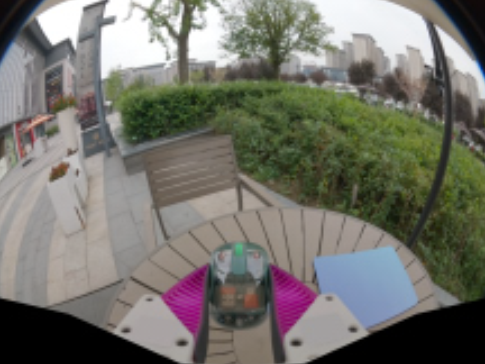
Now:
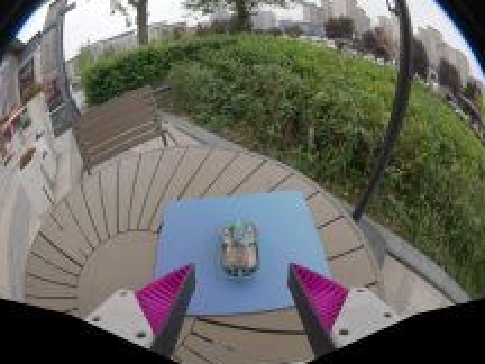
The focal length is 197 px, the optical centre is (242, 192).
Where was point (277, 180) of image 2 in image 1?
[376, 240]
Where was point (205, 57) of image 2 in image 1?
[250, 105]
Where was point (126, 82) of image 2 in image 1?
[169, 118]
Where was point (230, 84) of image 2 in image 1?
[276, 136]
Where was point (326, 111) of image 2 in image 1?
[369, 169]
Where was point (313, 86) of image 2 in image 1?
[356, 144]
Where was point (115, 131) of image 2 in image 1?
[192, 175]
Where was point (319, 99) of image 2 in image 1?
[365, 159]
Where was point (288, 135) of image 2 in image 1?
[333, 191]
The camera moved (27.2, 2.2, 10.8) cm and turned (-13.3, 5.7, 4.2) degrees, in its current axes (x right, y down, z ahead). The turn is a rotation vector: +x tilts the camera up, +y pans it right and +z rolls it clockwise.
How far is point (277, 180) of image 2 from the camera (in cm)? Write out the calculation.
Match in image 1: (376, 240)
Lens distortion: too large to triangulate
Estimated depth ~ 40.3 cm
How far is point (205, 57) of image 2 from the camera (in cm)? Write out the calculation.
Match in image 1: (250, 105)
Lens distortion: too large to triangulate
Estimated depth ~ 237.9 cm
